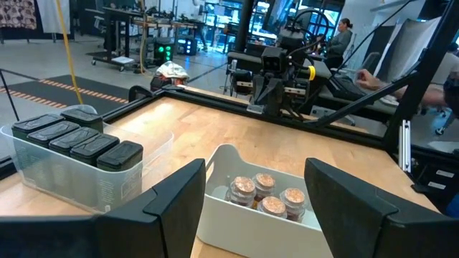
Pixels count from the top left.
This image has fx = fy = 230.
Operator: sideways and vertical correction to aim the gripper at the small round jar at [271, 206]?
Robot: Centering the claw on the small round jar at [271, 206] means moving it 3.9 centimetres to the right and 13.2 centimetres down.
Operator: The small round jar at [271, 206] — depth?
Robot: The z-distance from the camera to the small round jar at [271, 206] is 28.9 centimetres.
